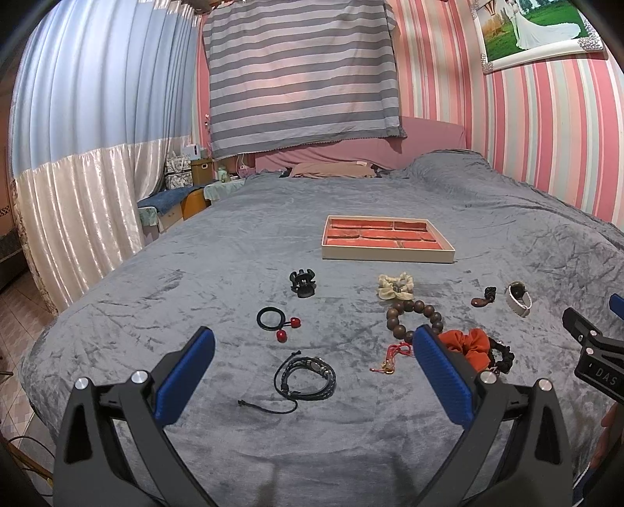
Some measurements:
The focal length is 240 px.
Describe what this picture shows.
Open robot grippers with blue pads reach over a bed with a grey cover, where hair ties, bracelets, a claw clip and a shallow compartment tray are laid out in a room with striped wallpaper.

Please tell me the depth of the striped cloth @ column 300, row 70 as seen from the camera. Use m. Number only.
1.63

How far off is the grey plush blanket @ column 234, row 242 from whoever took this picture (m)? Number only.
0.68

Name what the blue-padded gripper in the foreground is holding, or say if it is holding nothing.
Nothing, it's open and empty

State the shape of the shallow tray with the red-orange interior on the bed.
Rectangular

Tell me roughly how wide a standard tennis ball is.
A standard tennis ball is about 6.7 centimetres across.

